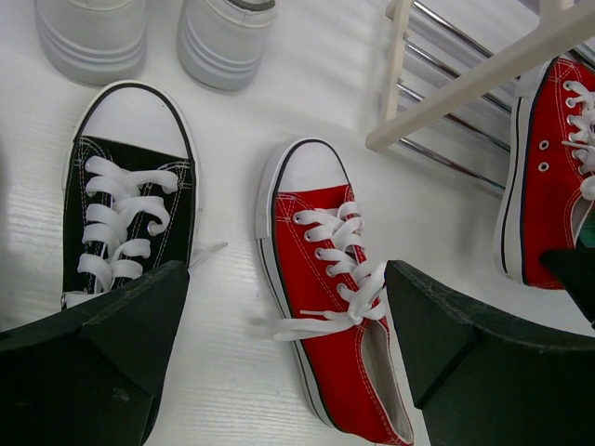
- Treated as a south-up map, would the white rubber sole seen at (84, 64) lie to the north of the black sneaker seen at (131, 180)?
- No
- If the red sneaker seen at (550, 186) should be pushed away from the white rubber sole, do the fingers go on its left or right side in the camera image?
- Left
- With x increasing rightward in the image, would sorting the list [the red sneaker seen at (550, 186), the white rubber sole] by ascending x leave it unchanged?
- No
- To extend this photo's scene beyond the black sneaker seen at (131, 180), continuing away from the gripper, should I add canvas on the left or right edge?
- Left
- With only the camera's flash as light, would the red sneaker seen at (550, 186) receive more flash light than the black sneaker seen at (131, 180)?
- No
